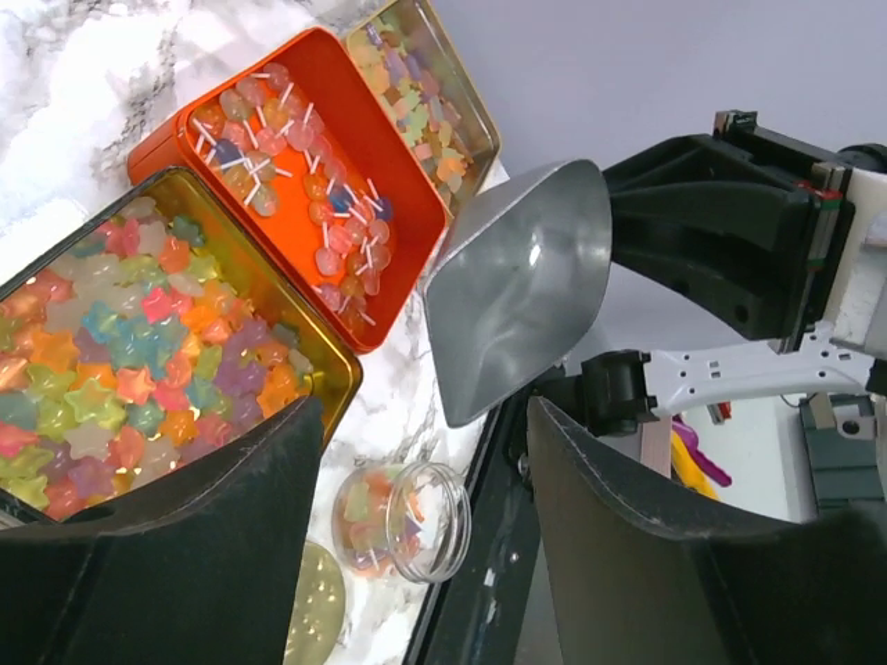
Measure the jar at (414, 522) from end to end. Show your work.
Actual span ≈ 10.3 cm
Edges: (333, 522), (470, 522)
Span in pixels = 470 - 333 = 137 px
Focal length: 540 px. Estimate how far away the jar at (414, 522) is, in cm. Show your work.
Distance from the camera = focal length * actual span / span in pixels = 540 * 10.3 / 137 = 40.6 cm
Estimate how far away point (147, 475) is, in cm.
28.0
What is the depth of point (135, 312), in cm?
28.9
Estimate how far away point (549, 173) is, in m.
0.221
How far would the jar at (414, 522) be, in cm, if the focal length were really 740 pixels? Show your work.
Distance from the camera = focal length * actual span / span in pixels = 740 * 10.3 / 137 = 55.6 cm
